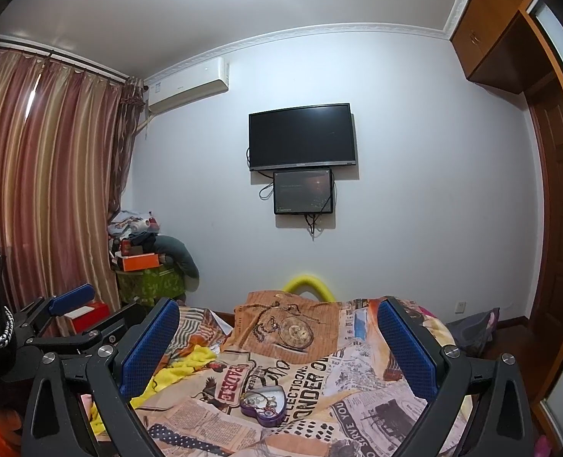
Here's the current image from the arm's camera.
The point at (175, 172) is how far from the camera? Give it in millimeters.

Its depth is about 1875 mm.

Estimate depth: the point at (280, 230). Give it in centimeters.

166.2 cm or so.

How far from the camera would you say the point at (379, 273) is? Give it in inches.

Roughly 58.9 in from the viewpoint.

